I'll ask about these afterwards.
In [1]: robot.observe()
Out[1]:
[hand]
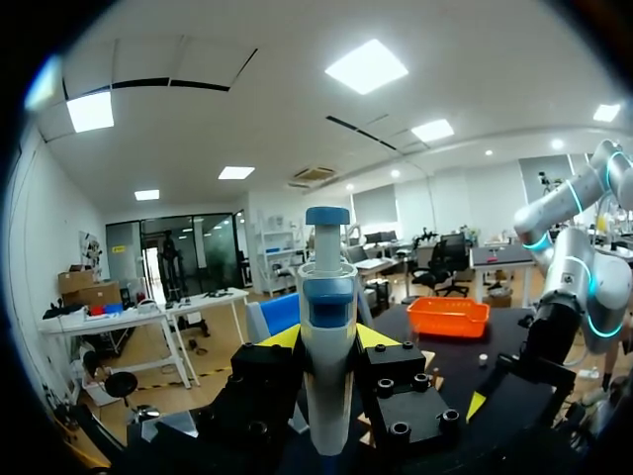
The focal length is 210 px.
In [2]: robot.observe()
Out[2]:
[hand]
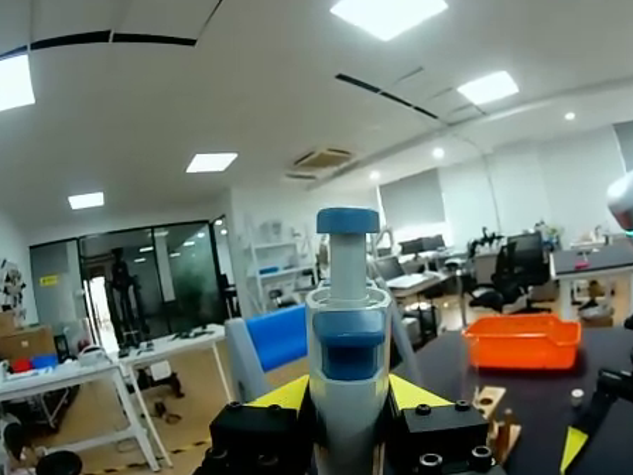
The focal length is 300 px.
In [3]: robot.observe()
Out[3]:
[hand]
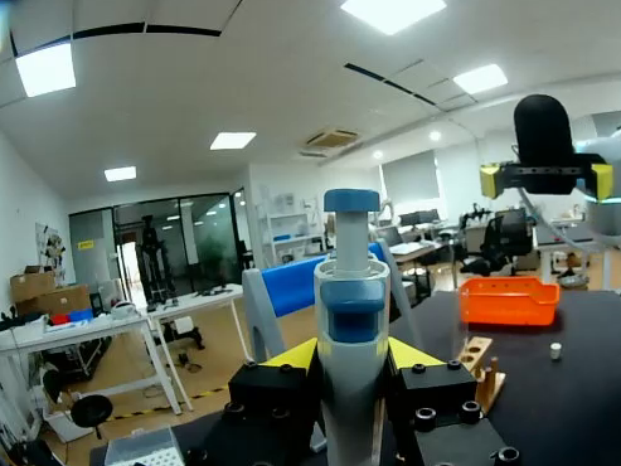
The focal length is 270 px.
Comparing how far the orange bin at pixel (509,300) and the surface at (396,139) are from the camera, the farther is the surface at (396,139).
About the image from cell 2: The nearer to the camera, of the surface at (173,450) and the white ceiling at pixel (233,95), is the surface at (173,450).
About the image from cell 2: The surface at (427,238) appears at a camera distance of 564 cm.
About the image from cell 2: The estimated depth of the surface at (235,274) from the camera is 521 cm.
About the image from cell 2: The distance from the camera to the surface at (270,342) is 36 cm.
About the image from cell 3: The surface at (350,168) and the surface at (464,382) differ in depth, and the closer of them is the surface at (464,382).
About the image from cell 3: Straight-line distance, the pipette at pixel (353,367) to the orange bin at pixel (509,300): 61 cm.
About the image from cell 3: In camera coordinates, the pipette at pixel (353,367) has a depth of 10 cm.
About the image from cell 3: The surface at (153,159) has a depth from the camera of 370 cm.
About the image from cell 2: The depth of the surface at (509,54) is 195 cm.
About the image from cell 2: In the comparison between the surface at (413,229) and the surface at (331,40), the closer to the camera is the surface at (331,40).
